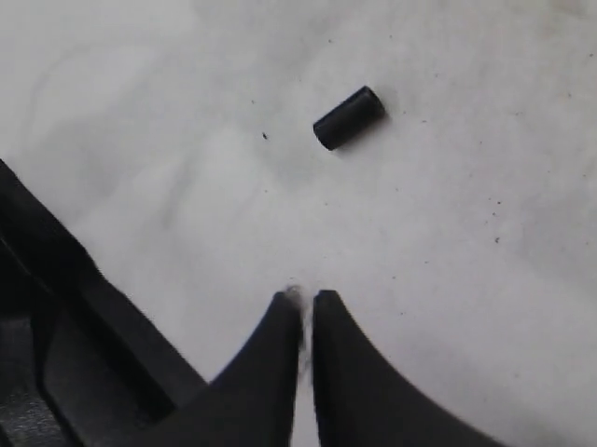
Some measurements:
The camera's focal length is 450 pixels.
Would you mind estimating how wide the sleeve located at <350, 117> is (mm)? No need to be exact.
Just about 17 millimetres.

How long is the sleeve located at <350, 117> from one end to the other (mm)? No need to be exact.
Somewhere around 34 millimetres.

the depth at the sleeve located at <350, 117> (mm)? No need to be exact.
Somewhere near 211 millimetres.

